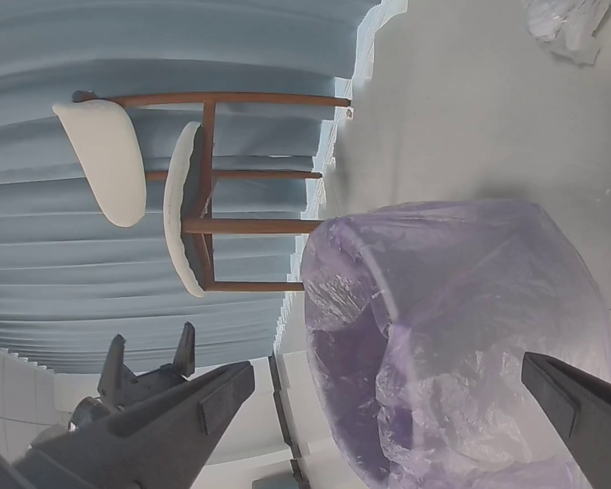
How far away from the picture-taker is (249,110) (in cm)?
78.6

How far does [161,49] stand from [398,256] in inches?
28.51

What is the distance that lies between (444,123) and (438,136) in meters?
0.026

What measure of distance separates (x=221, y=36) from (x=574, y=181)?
2.460 feet

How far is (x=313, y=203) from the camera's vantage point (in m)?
1.158

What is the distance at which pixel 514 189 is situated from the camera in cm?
29.3

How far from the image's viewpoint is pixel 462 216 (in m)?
0.174

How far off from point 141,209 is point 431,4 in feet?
3.155

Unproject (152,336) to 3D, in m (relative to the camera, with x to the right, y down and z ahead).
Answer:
(-1.212, 0.709, 2.226)

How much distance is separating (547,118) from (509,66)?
0.096 meters

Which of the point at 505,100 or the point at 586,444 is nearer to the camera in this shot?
the point at 586,444

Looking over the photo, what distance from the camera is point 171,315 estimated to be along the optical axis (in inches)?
77.22

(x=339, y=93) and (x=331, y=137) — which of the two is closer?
(x=339, y=93)

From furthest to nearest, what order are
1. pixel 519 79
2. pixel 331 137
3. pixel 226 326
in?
pixel 226 326 > pixel 331 137 > pixel 519 79

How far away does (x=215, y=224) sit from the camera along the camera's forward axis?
553 mm

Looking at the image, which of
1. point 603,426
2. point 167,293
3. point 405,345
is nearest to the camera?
point 603,426

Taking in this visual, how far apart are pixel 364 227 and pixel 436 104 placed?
1.198 ft

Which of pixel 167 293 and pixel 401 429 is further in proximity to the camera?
pixel 167 293

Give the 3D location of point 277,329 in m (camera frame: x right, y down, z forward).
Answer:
(-0.271, 0.759, 2.679)

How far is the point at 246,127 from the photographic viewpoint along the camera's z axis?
900 millimetres

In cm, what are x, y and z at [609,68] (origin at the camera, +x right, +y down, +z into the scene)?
(27.7, -17.0, 14.8)

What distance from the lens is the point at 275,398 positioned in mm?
3451

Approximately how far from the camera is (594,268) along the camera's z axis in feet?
0.647
